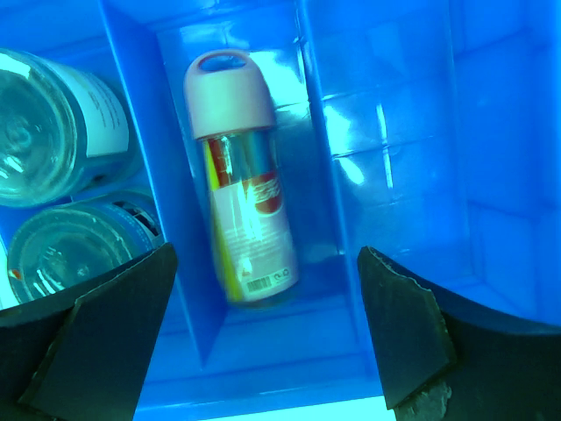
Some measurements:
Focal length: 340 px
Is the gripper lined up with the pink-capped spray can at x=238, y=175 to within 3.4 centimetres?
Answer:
Yes
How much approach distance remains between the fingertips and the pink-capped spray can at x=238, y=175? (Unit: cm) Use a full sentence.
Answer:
Along the tool axis, the pink-capped spray can at x=238, y=175 sits beyond the tool tip by 4.0 centimetres.
